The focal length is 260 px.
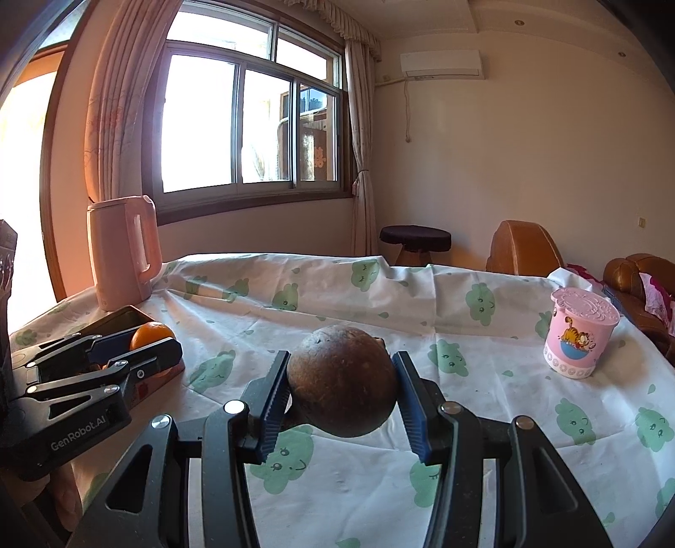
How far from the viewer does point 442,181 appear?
6.863ft

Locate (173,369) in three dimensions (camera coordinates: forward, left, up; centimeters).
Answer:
(22.9, 18.1, -8.6)

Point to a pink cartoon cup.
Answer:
(580, 337)

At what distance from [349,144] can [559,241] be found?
2099 millimetres

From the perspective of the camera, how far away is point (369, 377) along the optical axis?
0.296 ft

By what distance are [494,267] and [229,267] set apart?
1639 millimetres

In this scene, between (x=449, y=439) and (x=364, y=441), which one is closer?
(x=449, y=439)

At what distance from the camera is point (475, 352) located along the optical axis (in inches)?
10.75

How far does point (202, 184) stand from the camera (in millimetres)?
1221

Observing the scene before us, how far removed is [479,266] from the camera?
2.139 m

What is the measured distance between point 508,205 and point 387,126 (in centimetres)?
138.3

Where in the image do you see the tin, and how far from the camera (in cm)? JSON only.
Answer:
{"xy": [122, 318], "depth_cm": 27.6}

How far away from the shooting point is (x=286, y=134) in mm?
1643

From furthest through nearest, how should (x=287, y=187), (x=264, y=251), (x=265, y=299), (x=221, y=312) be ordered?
(x=287, y=187)
(x=264, y=251)
(x=265, y=299)
(x=221, y=312)

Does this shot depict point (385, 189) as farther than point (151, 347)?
Yes

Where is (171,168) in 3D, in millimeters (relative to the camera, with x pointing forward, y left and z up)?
(1028, 878, 633)

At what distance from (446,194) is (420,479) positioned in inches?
94.65

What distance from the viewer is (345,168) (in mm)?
2179

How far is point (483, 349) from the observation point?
27.6 centimetres

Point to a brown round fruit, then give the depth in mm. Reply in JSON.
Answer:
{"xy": [343, 382], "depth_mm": 88}
